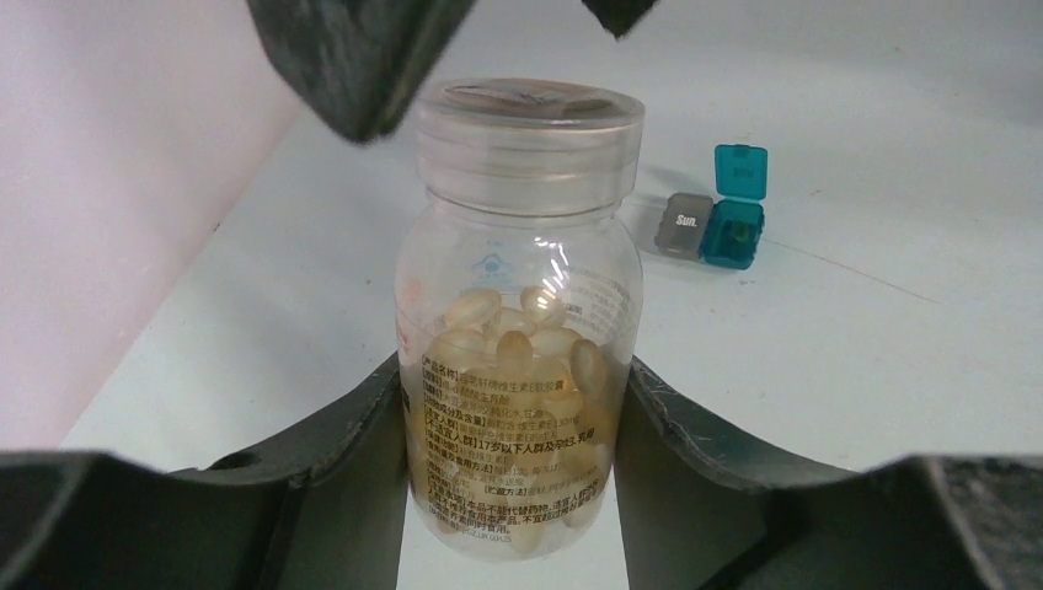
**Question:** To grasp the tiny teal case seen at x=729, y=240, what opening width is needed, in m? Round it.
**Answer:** 0.03

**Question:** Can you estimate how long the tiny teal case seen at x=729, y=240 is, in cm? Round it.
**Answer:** 7

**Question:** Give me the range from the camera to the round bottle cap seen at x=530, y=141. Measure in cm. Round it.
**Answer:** 8

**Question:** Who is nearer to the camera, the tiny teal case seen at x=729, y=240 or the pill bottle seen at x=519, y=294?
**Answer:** pill bottle

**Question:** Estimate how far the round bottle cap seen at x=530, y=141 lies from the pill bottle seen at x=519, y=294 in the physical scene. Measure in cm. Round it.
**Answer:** 3

